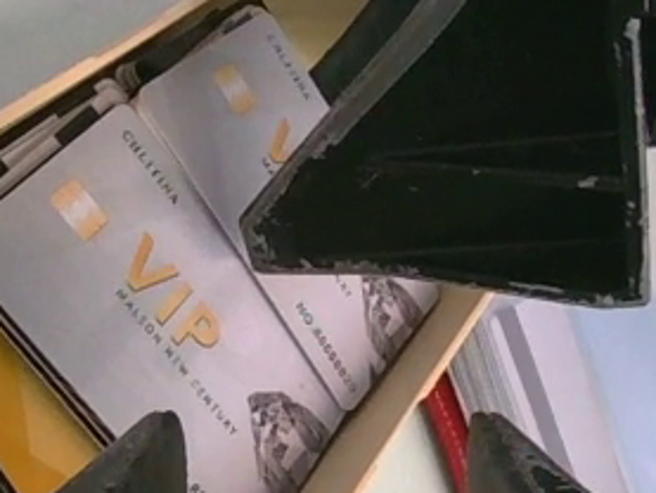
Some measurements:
What's the 3D distance point (204, 328) to point (181, 368)? No need to be exact. Answer: I get 1 cm.
Compute the norm of the vector from point (169, 351) to point (389, 242). No need to be exact. Answer: Close to 5 cm.
Please tell me the depth of point (50, 401) as seen from the camera. No need to be exact. Answer: Approximately 19 cm.
Camera-to-point (181, 368) range? No need to be exact. Answer: It's about 21 cm away.
Give the depth of point (188, 235) relative to the camera. No need to be exact. Answer: Looks like 22 cm.
Give me the depth of point (204, 328). No need to be exact. Answer: Depth: 21 cm.
Given point (455, 370) and point (169, 351), return the one farther from the camera. Answer: Point (455, 370) is the more distant one.
